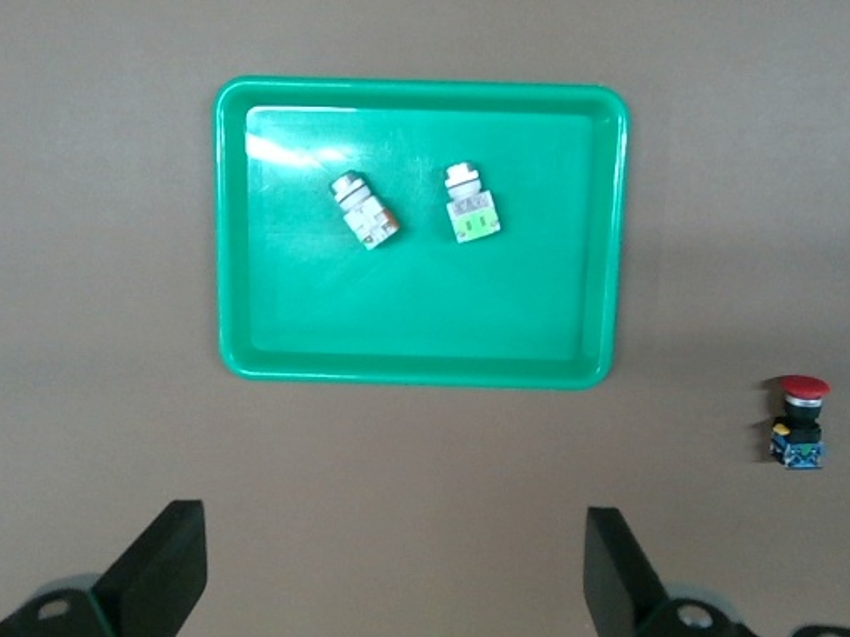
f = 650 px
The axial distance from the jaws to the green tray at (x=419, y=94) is 37.8 centimeters.
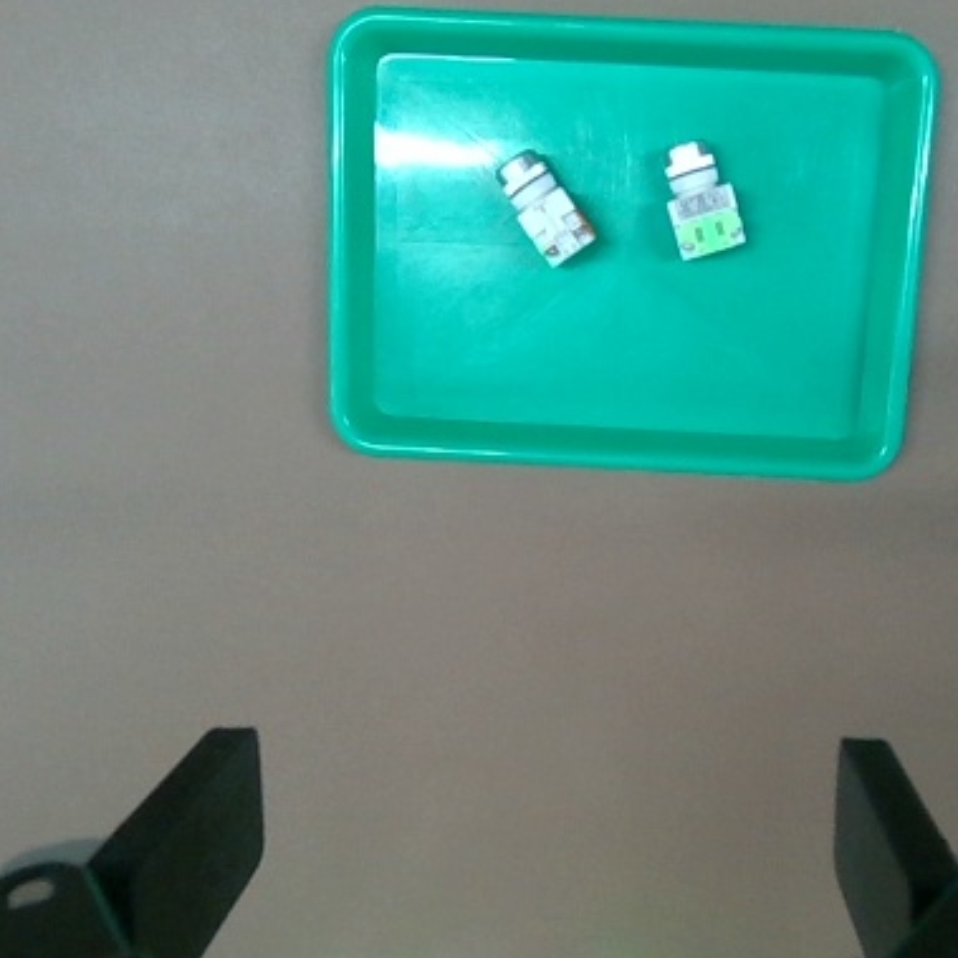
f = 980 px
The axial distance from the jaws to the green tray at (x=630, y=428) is 44.1 centimeters.
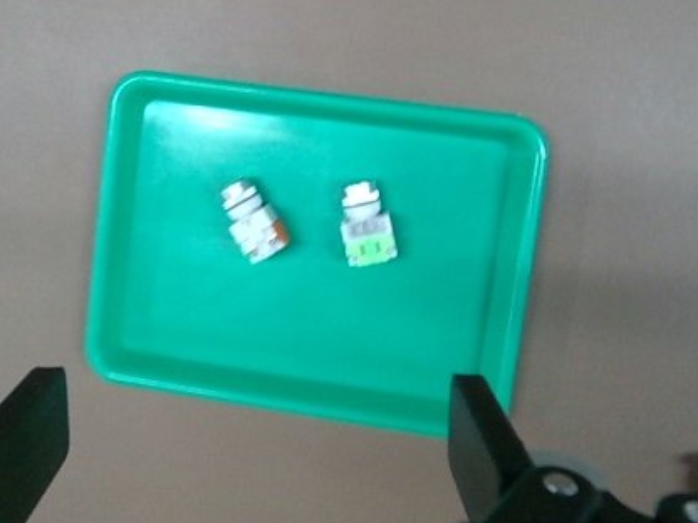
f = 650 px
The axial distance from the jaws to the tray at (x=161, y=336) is 37.0 centimeters.
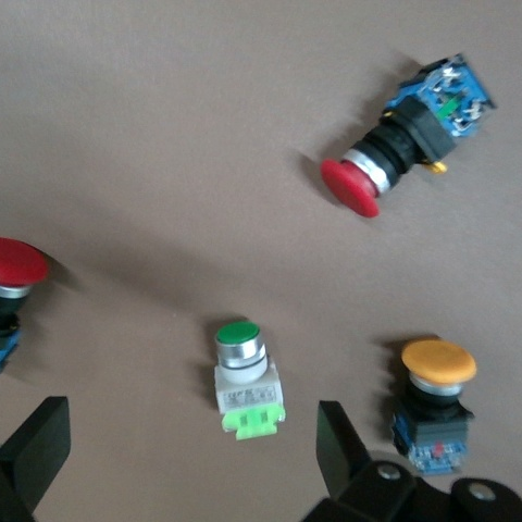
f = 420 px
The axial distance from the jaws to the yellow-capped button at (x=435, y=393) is 7.3 centimeters.
